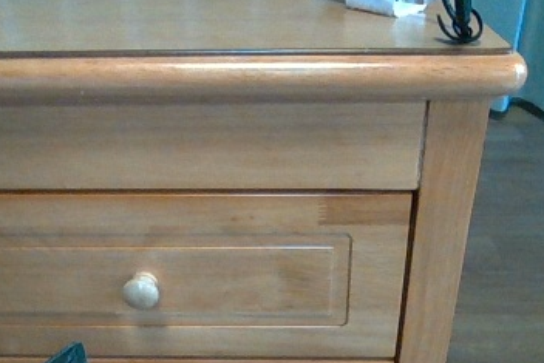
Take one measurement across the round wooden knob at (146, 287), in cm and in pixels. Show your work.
Actual size ≈ 2.6 cm
Opposite edges: (129, 305), (157, 278)
Size in the image = √((157 - 129)² + (305 - 278)²) = 39 px
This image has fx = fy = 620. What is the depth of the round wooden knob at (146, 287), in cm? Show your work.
Depth = focal length · actual size / size in the image = 620 · 2.6 / 39 = 41.3 cm
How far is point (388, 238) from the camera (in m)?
0.41
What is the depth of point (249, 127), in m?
0.37
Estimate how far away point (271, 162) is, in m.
0.39
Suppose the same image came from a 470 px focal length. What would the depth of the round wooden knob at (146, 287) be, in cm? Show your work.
Depth = focal length · actual size / size in the image = 470 · 2.6 / 39 = 31.3 cm
